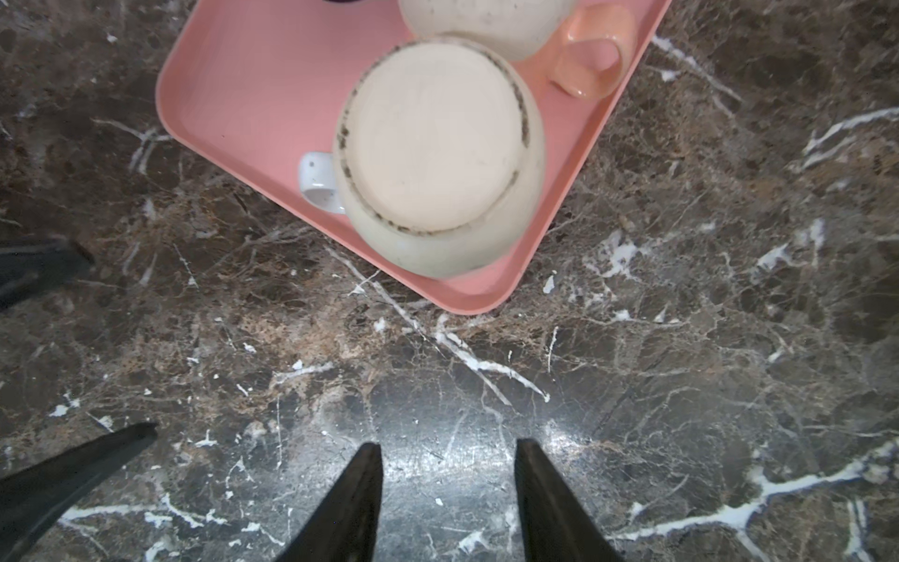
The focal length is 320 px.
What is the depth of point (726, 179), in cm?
19.5
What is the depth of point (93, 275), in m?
0.223
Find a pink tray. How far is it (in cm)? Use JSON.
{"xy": [267, 63], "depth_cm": 21.6}
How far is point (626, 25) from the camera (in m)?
0.145
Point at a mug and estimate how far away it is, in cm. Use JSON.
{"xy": [438, 151], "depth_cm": 10.8}
